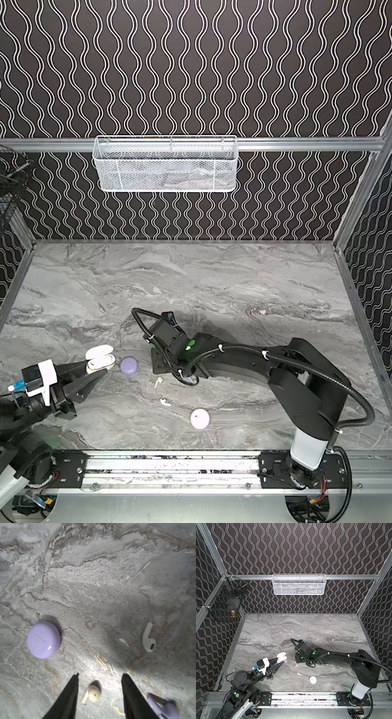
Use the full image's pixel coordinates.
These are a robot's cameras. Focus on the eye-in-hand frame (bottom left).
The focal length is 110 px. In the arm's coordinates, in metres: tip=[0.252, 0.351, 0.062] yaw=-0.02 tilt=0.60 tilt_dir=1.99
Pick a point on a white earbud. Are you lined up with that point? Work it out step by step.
White earbud: at (147, 642)
Going straight down, the gripper lands at: (110, 661)
Error right in the picture ≈ 0.045 m
Error up in the picture ≈ 0.026 m
Picture right, in the arm's axes = (cos(yaw), sin(yaw)) = (cos(-0.02), sin(-0.02)) = (1.000, -0.020)
Picture up, in the arm's axes = (-sin(yaw), cos(yaw)) = (0.020, 1.000)
Move = error right × picture right + error up × picture up = 0.045 × (1.000, -0.020) + 0.026 × (0.020, 1.000) = (0.046, 0.025) m
Goal = tip + move = (0.252, 0.351) + (0.046, 0.025) = (0.298, 0.376) m
Length of the move = √(0.046² + 0.025²) = 0.052 m
Lined up (within 0.02 m)? 0.052 ≥ 0.02, so no
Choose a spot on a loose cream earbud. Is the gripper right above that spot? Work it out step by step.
Loose cream earbud: at (93, 693)
Going straight down, the gripper lands at: (110, 661)
Error right in the picture ≈ -0.019 m
Error up in the picture ≈ -0.035 m
Picture right, in the arm's axes = (cos(yaw), sin(yaw)) = (cos(-0.02), sin(-0.02)) = (1.000, -0.020)
Picture up, in the arm's axes = (-sin(yaw), cos(yaw)) = (0.020, 1.000)
Move = error right × picture right + error up × picture up = -0.019 × (1.000, -0.020) + (-0.035) × (0.020, 1.000) = (-0.020, -0.035) m
Goal = tip + move = (0.252, 0.351) + (-0.020, -0.035) = (0.232, 0.316) m
Length of the move = √((-0.020)² + (-0.035)²) = 0.040 m
Lined up (within 0.02 m)? 0.040 ≥ 0.02, so no
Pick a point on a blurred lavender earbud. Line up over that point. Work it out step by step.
Blurred lavender earbud: at (165, 708)
Going straight down, the gripper lands at: (110, 661)
Error right in the picture ≈ 0.062 m
Error up in the picture ≈ -0.042 m
Picture right, in the arm's axes = (cos(yaw), sin(yaw)) = (cos(-0.02), sin(-0.02)) = (1.000, -0.020)
Picture up, in the arm's axes = (-sin(yaw), cos(yaw)) = (0.020, 1.000)
Move = error right × picture right + error up × picture up = 0.062 × (1.000, -0.020) + (-0.042) × (0.020, 1.000) = (0.061, -0.043) m
Goal = tip + move = (0.252, 0.351) + (0.061, -0.043) = (0.313, 0.308) m
Length of the move = √(0.061² + (-0.043)²) = 0.075 m
Lined up before the move (within 0.02 m)? 0.075 ≥ 0.02, so no
